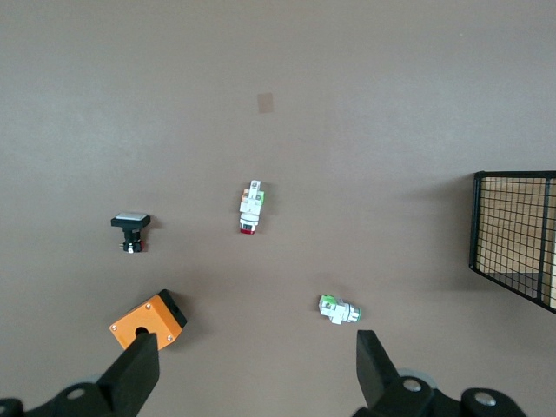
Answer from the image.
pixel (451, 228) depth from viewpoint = 21 in
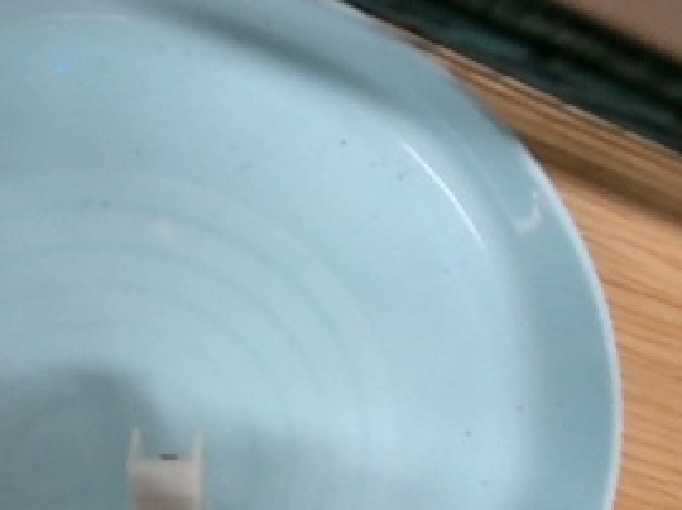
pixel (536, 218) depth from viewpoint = 6 in
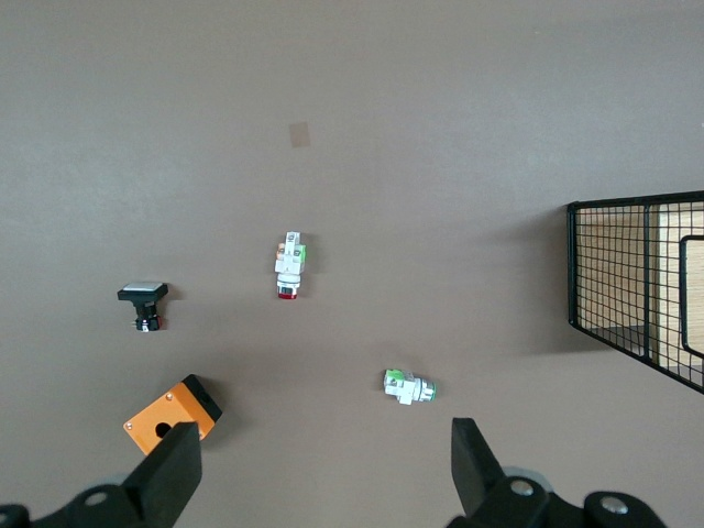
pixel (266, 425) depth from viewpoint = 23 in
